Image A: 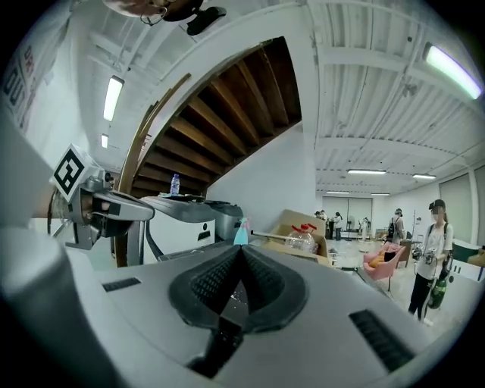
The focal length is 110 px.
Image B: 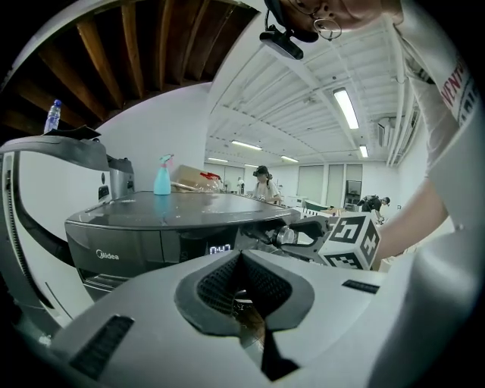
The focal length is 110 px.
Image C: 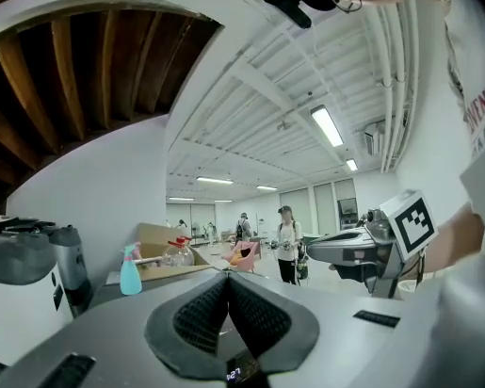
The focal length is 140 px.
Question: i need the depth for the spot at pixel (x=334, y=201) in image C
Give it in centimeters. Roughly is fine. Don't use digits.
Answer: Four hundred forty-one centimetres.

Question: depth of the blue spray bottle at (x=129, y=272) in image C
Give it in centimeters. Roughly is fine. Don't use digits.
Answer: Thirty-eight centimetres.

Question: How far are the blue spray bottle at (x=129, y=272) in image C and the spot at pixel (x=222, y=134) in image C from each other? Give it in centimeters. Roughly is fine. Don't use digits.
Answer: Two hundred forty-seven centimetres.

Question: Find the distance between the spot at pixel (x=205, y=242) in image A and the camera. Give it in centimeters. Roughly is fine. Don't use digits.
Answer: Seventy-nine centimetres.

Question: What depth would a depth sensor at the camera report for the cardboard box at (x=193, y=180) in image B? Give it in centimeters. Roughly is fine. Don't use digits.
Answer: One hundred forty-three centimetres.

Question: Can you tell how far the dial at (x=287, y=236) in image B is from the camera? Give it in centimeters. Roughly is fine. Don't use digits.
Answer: Twenty-seven centimetres.

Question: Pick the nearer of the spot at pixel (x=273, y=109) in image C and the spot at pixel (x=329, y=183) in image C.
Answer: The spot at pixel (x=273, y=109) in image C.

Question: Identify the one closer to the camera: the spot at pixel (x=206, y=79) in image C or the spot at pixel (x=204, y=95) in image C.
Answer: The spot at pixel (x=206, y=79) in image C.

